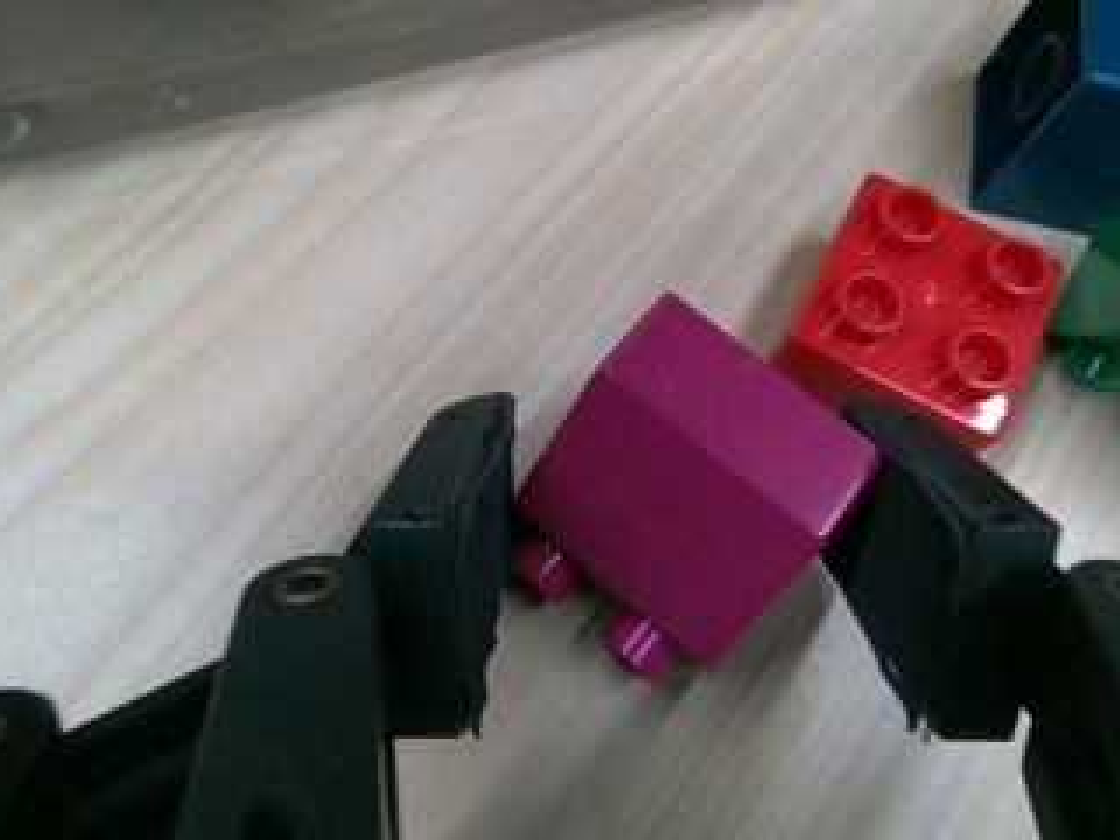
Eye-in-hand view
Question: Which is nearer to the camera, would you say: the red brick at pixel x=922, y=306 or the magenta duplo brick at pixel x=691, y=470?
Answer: magenta duplo brick

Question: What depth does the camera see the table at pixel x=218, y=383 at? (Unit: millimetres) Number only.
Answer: 116

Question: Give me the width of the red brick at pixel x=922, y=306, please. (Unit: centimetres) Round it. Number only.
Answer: 3

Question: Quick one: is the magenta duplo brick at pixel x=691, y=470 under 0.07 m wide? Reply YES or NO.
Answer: YES

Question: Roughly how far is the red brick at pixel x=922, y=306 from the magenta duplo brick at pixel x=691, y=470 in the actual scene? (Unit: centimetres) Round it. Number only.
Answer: 5

